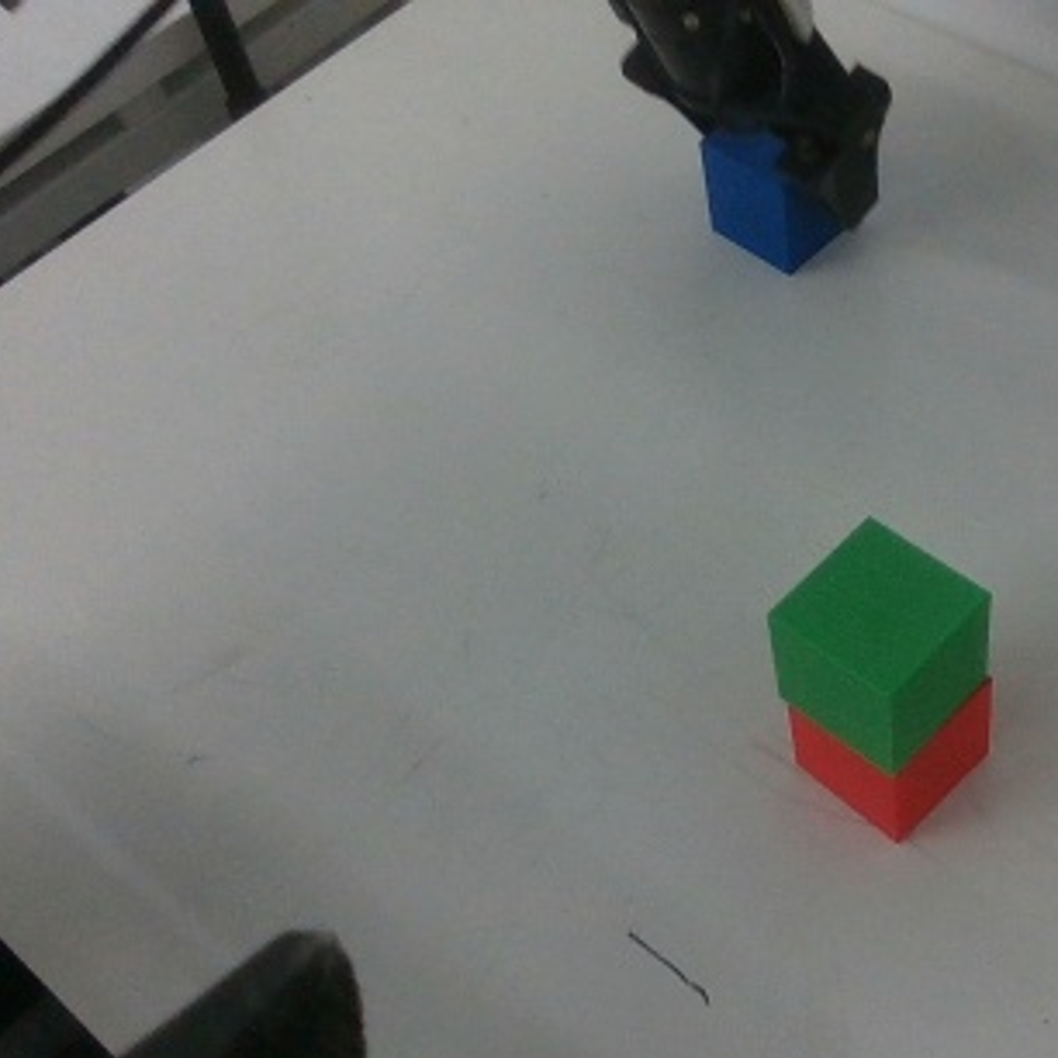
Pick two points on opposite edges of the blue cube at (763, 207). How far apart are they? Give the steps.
Real span ≈ 6.9 cm
Edge pixels: (712, 132), (802, 264)
Apparent span = √((802 - 712)² + (264 - 132)²) = 160 px
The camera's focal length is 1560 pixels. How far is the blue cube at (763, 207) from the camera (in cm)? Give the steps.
Distance from the camera = focal length · real span / apparent span = 1560 · 6.9 / 160 = 67.3 cm
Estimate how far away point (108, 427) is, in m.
0.69
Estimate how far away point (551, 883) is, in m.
0.54
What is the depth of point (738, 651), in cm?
59.2
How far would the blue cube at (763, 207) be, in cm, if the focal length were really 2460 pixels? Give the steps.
Distance from the camera = focal length · real span / apparent span = 2460 · 6.9 / 160 = 106.1 cm
